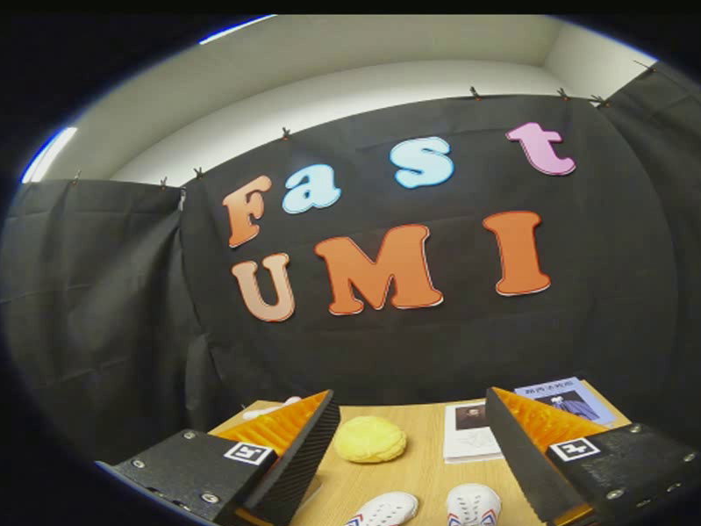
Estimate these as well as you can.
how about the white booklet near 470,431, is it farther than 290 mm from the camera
yes
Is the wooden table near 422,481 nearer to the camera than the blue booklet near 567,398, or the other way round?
the wooden table
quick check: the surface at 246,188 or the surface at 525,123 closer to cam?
the surface at 525,123
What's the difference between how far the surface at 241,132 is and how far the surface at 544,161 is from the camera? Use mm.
409 mm
